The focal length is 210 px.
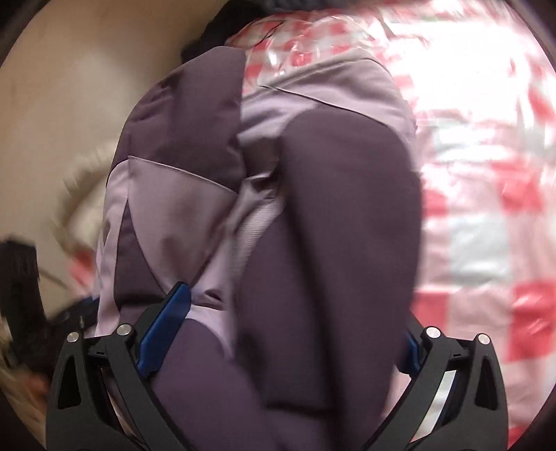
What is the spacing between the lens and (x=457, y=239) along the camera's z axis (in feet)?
0.335

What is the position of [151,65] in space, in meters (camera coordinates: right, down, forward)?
(-0.516, -0.669, 0.572)

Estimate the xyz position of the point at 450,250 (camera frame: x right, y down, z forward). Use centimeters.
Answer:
(11.1, 1.5, 10.3)

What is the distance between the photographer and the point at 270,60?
0.439 meters

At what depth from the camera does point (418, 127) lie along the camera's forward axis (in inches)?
5.99

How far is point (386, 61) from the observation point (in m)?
0.248

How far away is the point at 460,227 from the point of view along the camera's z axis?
0.103 metres

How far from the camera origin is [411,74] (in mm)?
197

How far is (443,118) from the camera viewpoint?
0.132m

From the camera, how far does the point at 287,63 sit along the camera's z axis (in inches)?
16.00

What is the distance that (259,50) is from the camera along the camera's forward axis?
0.449m
